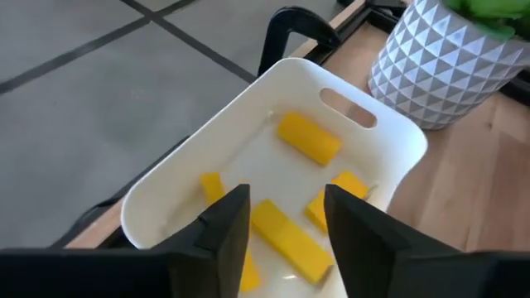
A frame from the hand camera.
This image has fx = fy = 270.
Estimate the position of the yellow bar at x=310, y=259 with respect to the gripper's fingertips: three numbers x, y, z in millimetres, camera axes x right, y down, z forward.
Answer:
(24, 66, 101)
